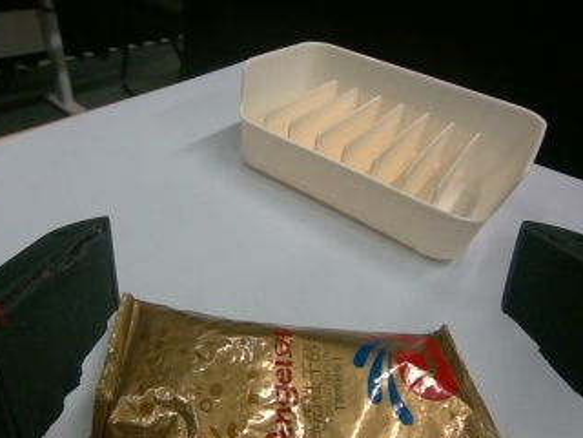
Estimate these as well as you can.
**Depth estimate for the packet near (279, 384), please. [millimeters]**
187 mm

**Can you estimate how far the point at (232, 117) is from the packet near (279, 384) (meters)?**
0.337 m

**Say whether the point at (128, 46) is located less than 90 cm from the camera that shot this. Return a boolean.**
false

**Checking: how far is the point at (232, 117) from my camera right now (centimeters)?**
45.5 cm

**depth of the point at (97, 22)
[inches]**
82.2 in

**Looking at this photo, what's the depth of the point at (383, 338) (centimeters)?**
22.1 cm

